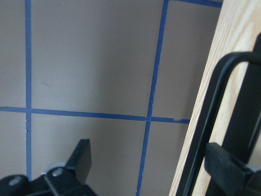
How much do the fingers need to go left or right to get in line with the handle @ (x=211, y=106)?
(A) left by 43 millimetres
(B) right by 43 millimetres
B
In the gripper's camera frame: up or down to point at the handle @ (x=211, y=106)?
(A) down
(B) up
B
